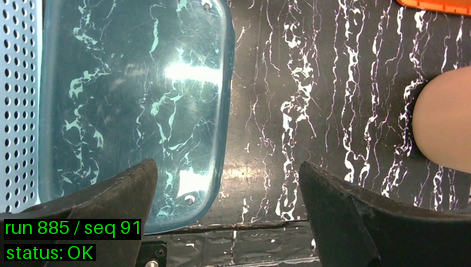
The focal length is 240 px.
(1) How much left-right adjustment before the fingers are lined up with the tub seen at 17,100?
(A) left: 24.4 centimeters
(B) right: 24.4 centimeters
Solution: (A) left: 24.4 centimeters
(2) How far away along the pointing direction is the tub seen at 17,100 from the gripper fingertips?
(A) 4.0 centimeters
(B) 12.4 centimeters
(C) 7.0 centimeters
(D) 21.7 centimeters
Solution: (B) 12.4 centimeters
